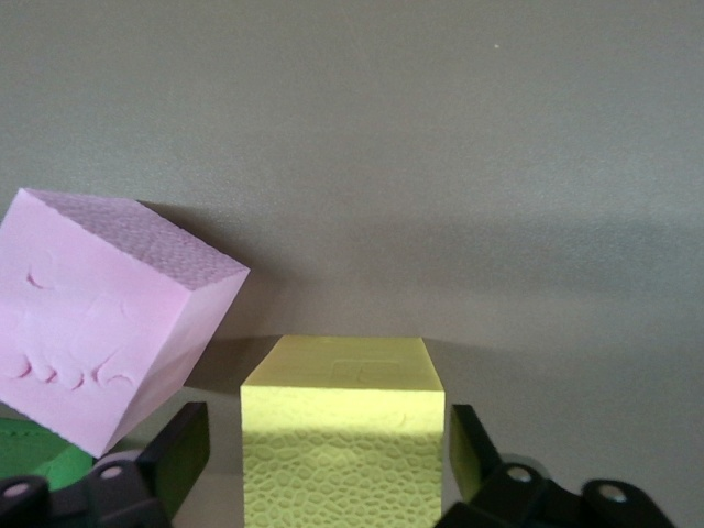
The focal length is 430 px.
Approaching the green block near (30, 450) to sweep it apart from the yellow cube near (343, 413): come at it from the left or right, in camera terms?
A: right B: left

A

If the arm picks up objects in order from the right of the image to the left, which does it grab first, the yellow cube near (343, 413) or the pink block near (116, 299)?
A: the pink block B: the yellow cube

B

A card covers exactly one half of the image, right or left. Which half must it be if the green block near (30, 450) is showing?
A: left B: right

B

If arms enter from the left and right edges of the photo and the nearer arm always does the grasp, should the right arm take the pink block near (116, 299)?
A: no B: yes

A

